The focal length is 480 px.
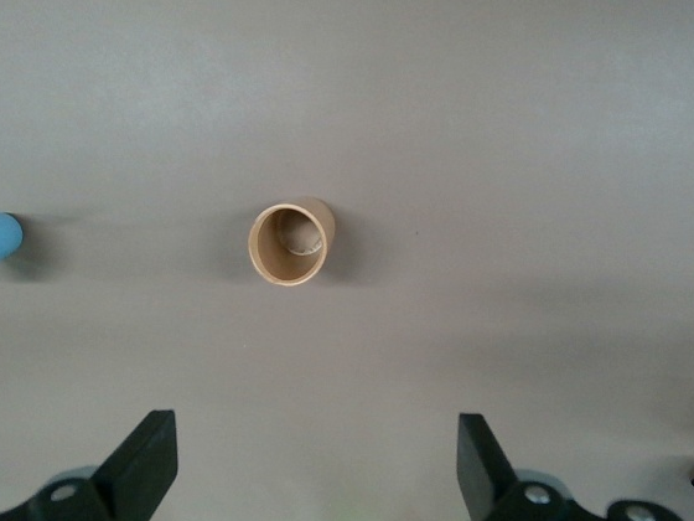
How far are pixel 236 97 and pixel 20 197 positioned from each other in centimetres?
30.9

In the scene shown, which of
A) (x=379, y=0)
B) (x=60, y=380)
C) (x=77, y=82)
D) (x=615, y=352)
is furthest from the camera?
(x=60, y=380)

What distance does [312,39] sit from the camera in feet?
1.814

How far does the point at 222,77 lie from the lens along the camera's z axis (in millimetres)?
567

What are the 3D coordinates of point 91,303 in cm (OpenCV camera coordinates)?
(-33.9, 5.6, 63.7)

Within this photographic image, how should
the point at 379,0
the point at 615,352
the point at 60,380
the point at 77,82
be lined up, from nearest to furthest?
the point at 379,0 → the point at 77,82 → the point at 615,352 → the point at 60,380

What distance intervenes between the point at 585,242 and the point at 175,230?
0.516 m

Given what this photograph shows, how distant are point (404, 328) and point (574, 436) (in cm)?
27.9

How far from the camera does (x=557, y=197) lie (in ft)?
1.902

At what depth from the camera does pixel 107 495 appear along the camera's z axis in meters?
0.114

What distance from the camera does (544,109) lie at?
55.8cm

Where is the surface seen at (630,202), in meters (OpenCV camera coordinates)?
(0.347, -0.071, 0.577)

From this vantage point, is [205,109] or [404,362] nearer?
[205,109]

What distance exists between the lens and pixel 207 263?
2.027 feet

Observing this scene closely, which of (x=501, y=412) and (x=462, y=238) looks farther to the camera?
(x=501, y=412)

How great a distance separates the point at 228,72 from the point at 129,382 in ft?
1.413

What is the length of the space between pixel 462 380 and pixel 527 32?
0.435m

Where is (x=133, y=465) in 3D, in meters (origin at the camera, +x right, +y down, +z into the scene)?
(-0.054, 0.051, 0.121)

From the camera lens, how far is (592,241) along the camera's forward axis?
0.589m

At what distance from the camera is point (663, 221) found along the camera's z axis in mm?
580

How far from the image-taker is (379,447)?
0.664 metres

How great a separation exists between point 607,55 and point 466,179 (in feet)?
0.699

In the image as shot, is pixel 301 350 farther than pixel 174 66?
Yes
